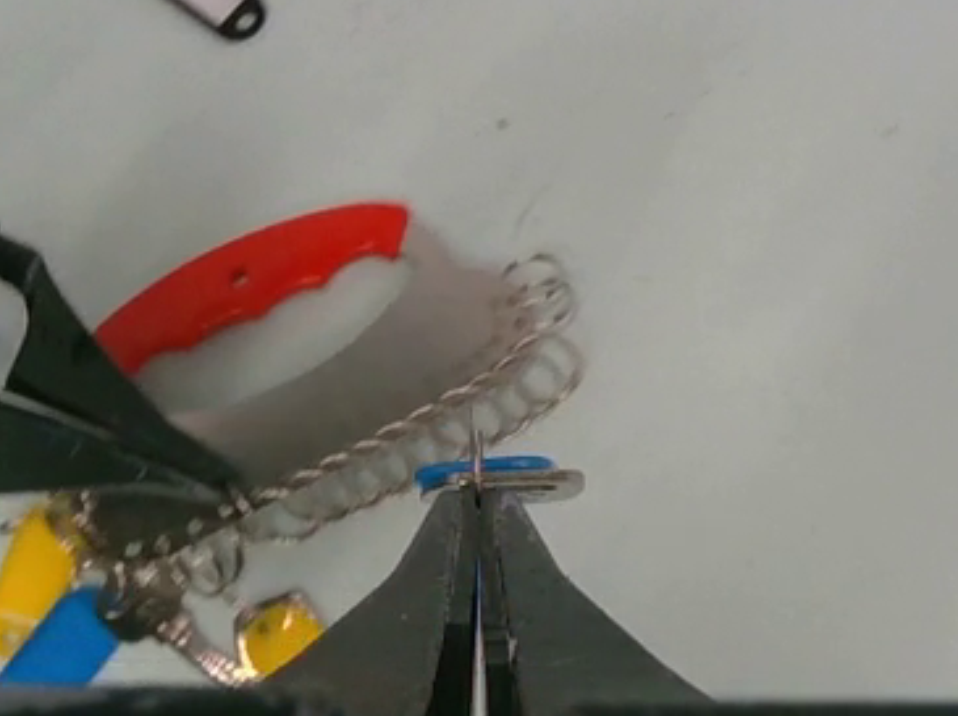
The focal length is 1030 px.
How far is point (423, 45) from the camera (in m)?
0.363
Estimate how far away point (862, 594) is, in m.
0.304
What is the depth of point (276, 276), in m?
0.336
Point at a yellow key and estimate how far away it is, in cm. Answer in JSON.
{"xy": [279, 625], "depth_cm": 30.4}
